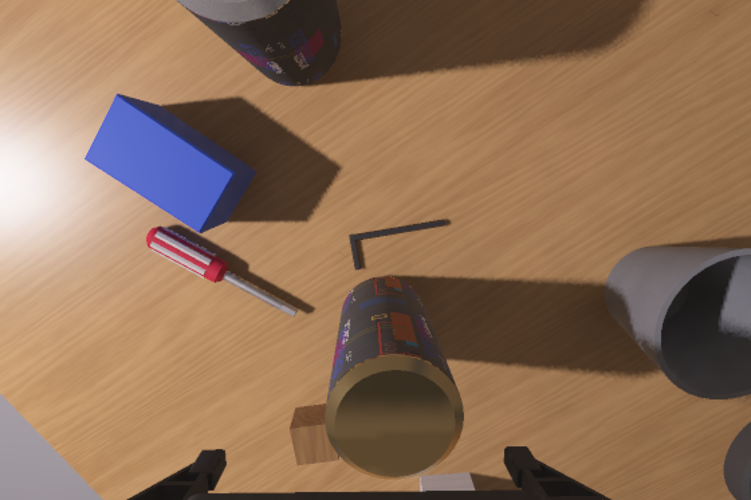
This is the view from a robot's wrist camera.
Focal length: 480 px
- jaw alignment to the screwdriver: Left: 4 inches, up: 2 inches
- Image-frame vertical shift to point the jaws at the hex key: Up
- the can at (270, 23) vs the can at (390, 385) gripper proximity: The can at (390, 385)
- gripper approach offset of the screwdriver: 5 inches
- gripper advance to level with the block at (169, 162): 3 inches
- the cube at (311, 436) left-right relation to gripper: Left
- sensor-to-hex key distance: 11 inches
